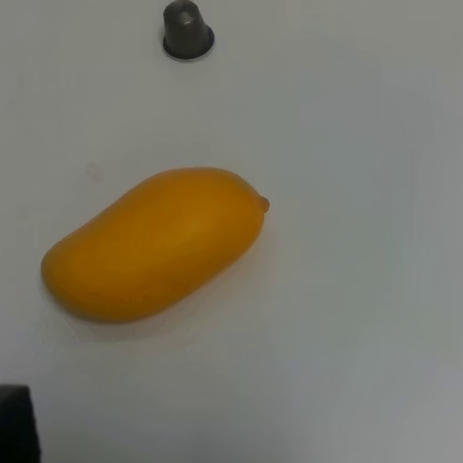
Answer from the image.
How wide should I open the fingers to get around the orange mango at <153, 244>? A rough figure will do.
Roughly 0.06 m.
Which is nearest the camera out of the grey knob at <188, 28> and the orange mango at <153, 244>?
The orange mango, I think.
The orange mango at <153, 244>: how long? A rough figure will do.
Maybe 0.12 m.
